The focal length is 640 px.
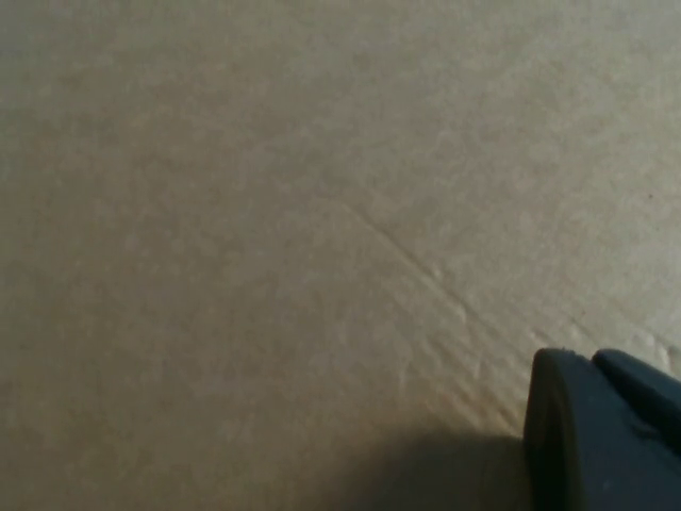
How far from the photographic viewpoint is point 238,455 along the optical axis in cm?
12.9

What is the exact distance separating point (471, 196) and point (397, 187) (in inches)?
0.78

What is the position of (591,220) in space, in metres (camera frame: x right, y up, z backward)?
(0.067, 0.011, -0.169)

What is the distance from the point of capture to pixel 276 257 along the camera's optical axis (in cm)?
15.7

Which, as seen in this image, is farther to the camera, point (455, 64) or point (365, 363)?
point (455, 64)

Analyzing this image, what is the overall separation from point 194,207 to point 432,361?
0.232ft

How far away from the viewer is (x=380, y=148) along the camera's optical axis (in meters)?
0.179

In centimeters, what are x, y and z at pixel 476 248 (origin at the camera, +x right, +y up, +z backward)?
(3.6, 0.4, -16.2)

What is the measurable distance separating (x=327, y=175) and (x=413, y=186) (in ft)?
0.076

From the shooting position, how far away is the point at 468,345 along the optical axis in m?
0.146

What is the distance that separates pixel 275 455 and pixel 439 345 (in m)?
0.044

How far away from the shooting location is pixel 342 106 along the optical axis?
0.186 metres

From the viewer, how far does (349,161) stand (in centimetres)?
17.5

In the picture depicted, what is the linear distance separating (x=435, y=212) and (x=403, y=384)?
0.049 metres

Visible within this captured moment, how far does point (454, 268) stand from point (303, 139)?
0.185 ft

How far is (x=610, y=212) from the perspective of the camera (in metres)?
0.171

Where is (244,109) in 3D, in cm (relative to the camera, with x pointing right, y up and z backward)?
(-2.5, 4.4, -18.3)

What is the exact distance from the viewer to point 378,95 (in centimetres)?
18.9

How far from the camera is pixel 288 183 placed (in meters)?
0.170
